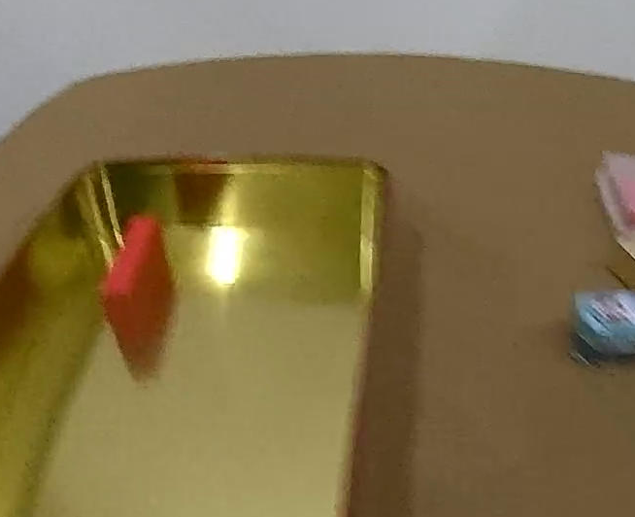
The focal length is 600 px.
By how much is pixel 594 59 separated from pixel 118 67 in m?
0.520

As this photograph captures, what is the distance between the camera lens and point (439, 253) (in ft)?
1.087

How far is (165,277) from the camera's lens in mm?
322

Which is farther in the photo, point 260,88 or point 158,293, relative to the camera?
point 260,88

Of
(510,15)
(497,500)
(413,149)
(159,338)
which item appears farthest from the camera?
(510,15)

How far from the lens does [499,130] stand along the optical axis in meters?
0.447

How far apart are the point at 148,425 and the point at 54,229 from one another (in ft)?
0.415

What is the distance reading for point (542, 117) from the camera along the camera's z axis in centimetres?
46.3

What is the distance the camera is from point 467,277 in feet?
1.028

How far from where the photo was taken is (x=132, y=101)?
576mm

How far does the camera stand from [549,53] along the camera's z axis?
0.546 meters

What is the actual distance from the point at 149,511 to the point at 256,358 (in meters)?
0.088

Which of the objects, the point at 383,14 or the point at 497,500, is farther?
the point at 383,14

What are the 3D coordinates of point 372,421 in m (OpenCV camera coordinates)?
(0.023, 0.068, 0.245)

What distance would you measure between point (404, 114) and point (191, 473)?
1.119 feet

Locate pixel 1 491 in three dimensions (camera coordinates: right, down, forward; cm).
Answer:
(-15.1, 9.0, 23.3)

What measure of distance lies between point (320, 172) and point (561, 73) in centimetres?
34.2

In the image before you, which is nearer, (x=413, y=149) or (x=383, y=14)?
(x=413, y=149)

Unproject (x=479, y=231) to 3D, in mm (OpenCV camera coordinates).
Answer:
(94, -17, 344)

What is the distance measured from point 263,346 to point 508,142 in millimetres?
257

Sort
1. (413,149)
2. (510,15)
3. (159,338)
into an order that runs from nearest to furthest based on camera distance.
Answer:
(159,338), (413,149), (510,15)

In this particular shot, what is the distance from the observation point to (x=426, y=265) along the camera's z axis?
32.4cm

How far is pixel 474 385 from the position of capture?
0.834ft
